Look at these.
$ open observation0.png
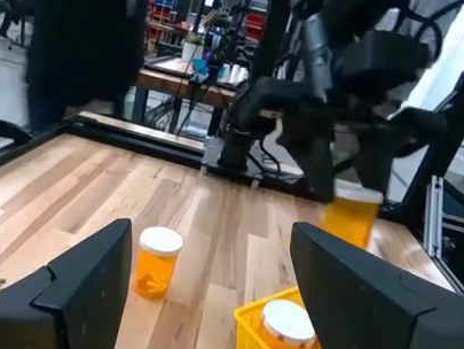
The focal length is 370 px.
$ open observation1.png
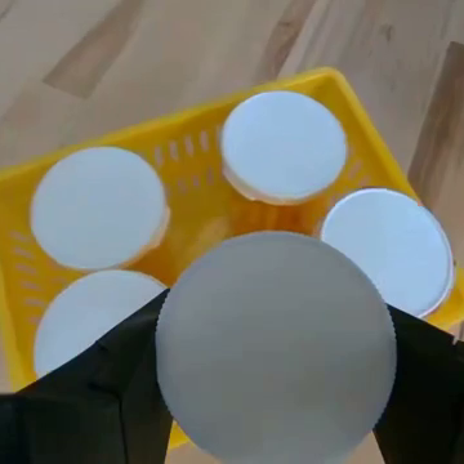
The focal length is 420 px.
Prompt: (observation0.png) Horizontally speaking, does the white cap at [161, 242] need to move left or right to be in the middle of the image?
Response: right

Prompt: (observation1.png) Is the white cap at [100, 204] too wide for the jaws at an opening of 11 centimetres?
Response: no

